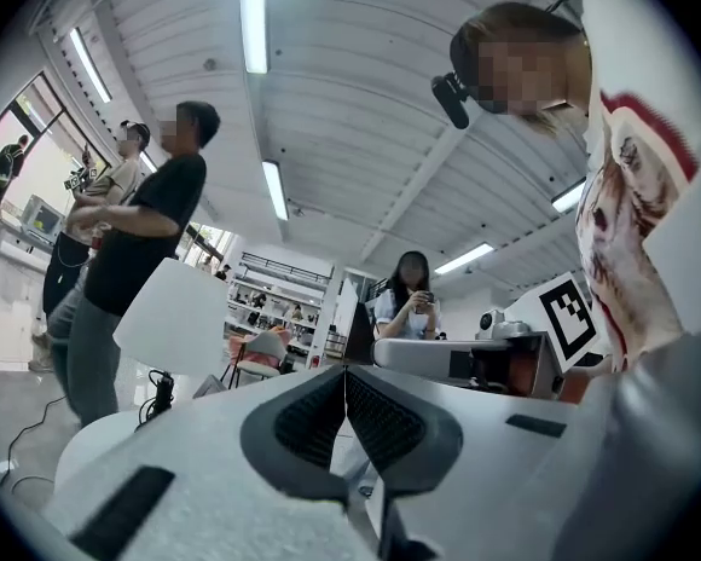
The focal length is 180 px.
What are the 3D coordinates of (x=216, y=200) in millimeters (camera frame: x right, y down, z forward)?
(-2935, -1774, 3268)

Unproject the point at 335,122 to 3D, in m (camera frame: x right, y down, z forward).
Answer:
(-0.147, -1.654, 1.548)

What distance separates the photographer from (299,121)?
156.7 cm

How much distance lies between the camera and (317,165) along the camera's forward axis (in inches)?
84.70

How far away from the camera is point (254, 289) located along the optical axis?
11.370ft

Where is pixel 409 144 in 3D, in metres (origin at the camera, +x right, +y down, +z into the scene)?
(0.631, -1.440, 1.624)

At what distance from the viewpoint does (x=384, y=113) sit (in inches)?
53.52

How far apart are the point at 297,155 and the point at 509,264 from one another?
14.036ft

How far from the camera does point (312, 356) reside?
3395 millimetres

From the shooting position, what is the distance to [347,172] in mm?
2187

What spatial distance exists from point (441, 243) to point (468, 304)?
8.004 ft

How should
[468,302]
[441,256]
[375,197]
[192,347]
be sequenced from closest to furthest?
[192,347]
[375,197]
[441,256]
[468,302]

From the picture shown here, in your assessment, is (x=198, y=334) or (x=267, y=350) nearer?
(x=198, y=334)

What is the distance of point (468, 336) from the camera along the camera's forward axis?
13.816 ft

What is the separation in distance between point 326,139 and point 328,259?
2.865m

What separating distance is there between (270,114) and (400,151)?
1.521 m

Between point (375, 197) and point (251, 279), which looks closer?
point (375, 197)

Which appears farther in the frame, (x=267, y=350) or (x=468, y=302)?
(x=468, y=302)

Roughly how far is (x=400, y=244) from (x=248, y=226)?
3.718 metres

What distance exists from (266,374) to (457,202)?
10.161 feet

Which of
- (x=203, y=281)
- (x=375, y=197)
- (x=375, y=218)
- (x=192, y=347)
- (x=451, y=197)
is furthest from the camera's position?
(x=375, y=218)

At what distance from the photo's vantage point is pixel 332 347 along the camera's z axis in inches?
210.47

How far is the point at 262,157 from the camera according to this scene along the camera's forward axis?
1.903m
